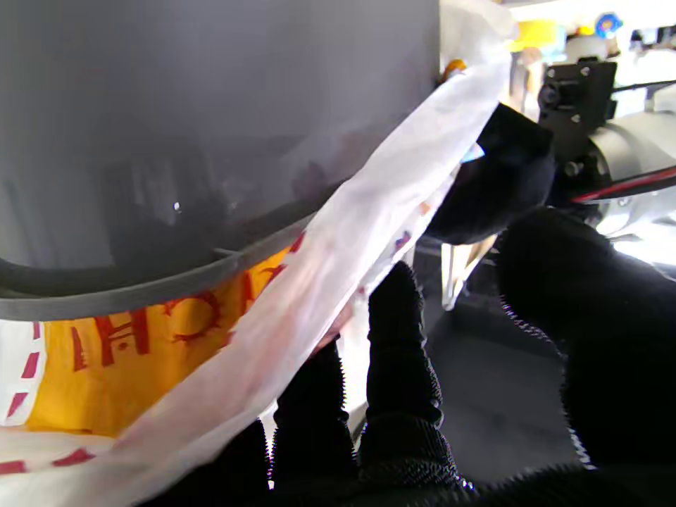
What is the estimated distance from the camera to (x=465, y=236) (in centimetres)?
24.2

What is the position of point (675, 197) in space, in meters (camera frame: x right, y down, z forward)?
(0.216, -0.036, 0.254)

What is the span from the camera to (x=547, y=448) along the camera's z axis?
7.933 ft

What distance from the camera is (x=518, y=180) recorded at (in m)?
0.217

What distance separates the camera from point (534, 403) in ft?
8.839

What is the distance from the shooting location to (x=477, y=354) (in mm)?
3108

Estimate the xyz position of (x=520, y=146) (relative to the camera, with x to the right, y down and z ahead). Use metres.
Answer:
(0.095, -0.056, 0.205)

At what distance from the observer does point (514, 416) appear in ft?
8.593

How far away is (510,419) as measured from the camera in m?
2.601

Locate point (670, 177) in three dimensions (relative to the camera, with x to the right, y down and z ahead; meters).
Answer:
(0.197, -0.045, 0.235)

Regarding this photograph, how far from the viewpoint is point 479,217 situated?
0.765 feet

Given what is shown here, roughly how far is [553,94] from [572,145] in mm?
35

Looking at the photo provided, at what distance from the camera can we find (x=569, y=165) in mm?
256
